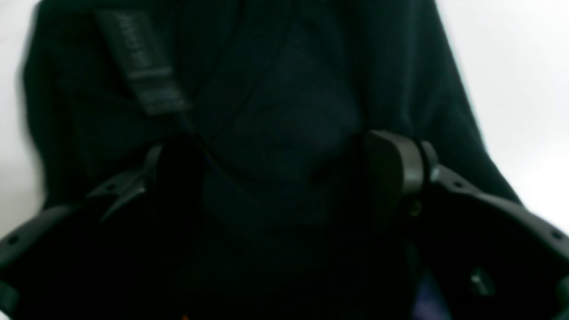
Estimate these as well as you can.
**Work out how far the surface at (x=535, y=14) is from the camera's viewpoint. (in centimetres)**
11

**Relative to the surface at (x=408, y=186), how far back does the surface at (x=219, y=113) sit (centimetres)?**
4

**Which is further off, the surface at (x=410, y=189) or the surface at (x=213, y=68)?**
surface at (x=213, y=68)

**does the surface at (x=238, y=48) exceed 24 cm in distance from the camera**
no

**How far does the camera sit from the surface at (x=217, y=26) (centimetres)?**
11

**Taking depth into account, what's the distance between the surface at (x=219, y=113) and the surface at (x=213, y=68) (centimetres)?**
2

